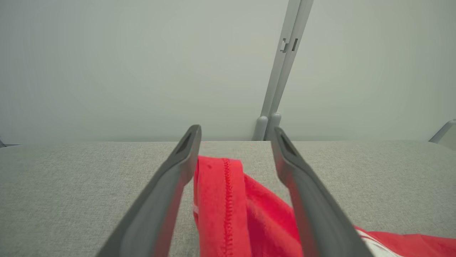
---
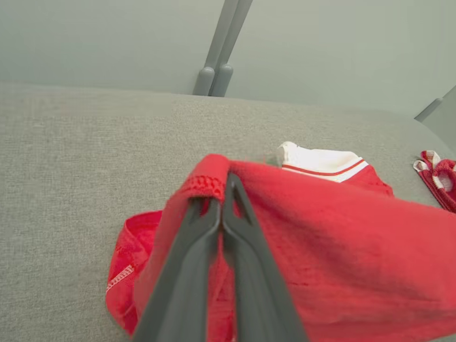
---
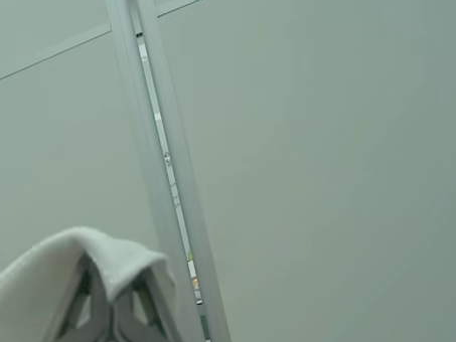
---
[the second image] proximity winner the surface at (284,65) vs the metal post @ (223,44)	the metal post @ (223,44)
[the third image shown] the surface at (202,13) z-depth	79.8 centimetres
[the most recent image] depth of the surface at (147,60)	79.3 centimetres
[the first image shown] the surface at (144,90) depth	50.8 centimetres
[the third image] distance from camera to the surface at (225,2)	79.5 centimetres
